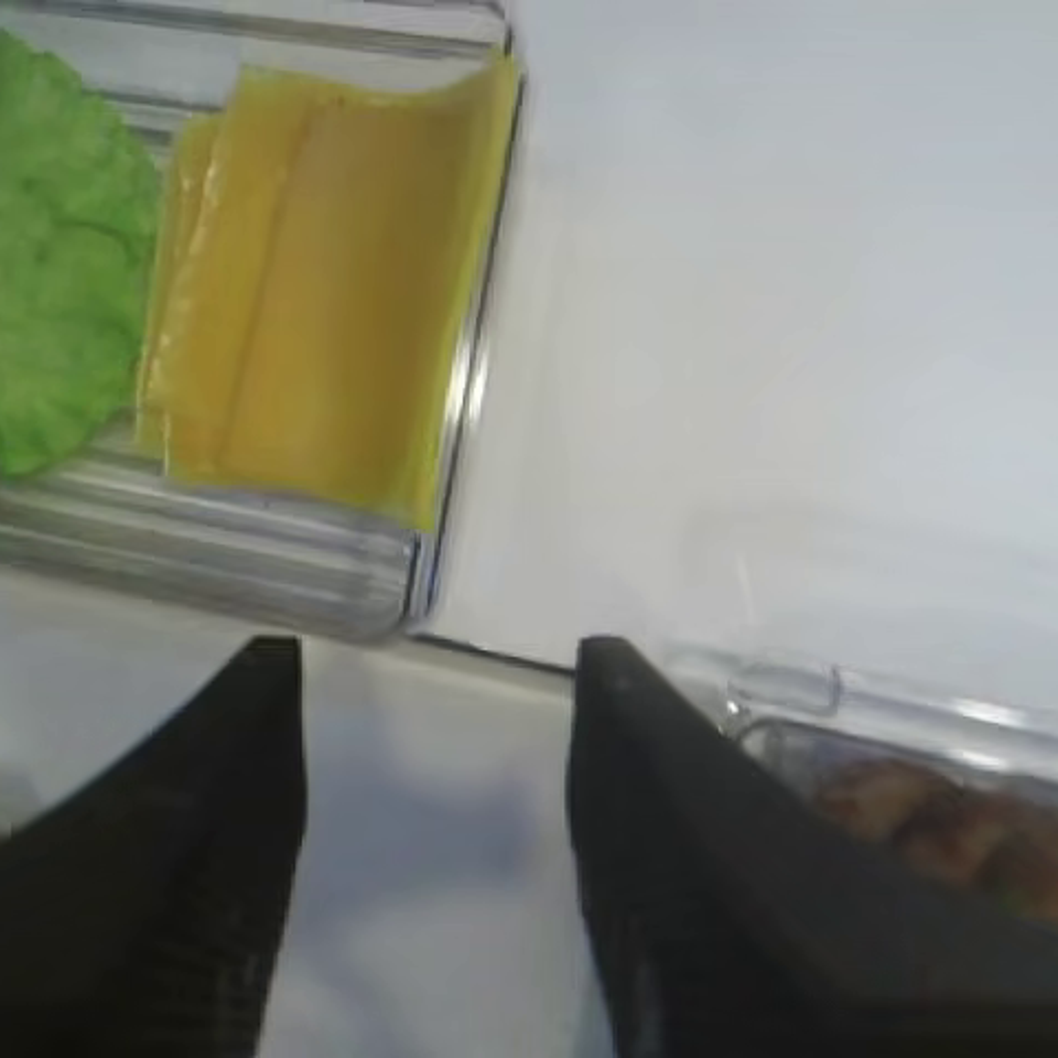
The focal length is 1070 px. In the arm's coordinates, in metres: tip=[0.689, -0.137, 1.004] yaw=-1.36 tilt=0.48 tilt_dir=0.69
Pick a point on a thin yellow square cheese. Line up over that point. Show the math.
Thin yellow square cheese: at (314, 287)
Spot straight below the gripper: (582, 647)
Gap right in the picture ≈ -0.060 m
Gap up in the picture ≈ 0.088 m
Picture right, in the arm's axes = (cos(yaw), sin(yaw)) = (cos(-1.36), sin(-1.36)) = (0.209, -0.978)
Picture up, in the arm's axes = (-sin(yaw), cos(yaw)) = (0.978, 0.209)
Move = gap right · picture right + gap up · picture up = -0.060 · (0.209, -0.978) + 0.088 · (0.978, 0.209) = (0.074, 0.077) m
Goal = tip + move = (0.689, -0.137) + (0.074, 0.077) = (0.763, -0.060) m
Length of the move = √(0.074² + 0.077²) = 0.107 m
Lined up before the move (within 0.02 m)? 0.107 ≥ 0.02, so no
